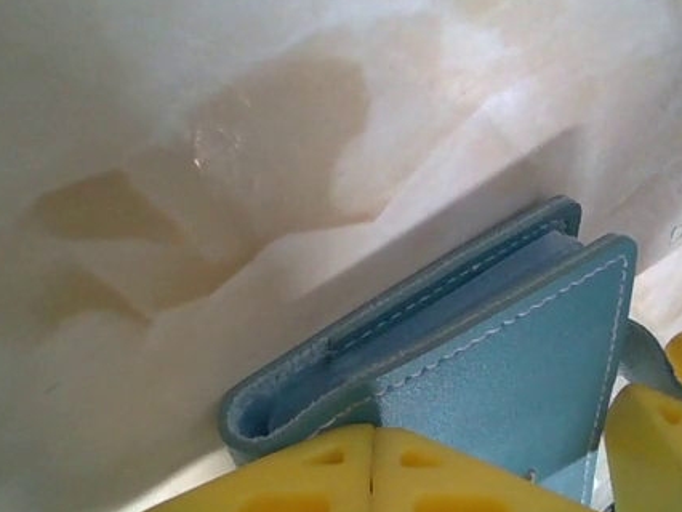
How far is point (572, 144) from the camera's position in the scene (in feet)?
0.381

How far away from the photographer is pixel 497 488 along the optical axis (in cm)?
7.2

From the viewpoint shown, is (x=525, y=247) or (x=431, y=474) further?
(x=525, y=247)

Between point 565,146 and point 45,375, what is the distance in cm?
9.3

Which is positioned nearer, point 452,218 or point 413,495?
point 413,495

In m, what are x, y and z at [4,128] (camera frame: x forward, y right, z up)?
(0.053, -0.028, 0.011)

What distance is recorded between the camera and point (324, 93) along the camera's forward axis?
0.073m

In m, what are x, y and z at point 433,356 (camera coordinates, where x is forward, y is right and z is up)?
(0.094, 0.014, -0.015)

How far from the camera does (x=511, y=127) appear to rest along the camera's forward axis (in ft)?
0.330

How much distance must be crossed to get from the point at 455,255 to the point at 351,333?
0.024 metres

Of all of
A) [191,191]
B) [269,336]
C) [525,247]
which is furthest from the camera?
[525,247]

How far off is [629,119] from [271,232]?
0.286 ft

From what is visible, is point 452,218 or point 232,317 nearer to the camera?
point 232,317

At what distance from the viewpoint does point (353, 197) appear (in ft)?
0.280

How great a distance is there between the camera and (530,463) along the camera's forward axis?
0.128 meters

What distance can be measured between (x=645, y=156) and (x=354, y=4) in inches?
3.94

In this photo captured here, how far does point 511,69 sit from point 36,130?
0.219 ft

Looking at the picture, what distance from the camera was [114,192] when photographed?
0.206 feet

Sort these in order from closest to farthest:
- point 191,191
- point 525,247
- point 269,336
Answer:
point 191,191
point 269,336
point 525,247

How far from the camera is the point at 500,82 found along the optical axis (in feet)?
0.304

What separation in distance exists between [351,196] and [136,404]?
0.038m

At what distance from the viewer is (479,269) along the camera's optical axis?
110 mm

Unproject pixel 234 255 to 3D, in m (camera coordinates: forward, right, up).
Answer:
(0.077, -0.013, 0.000)
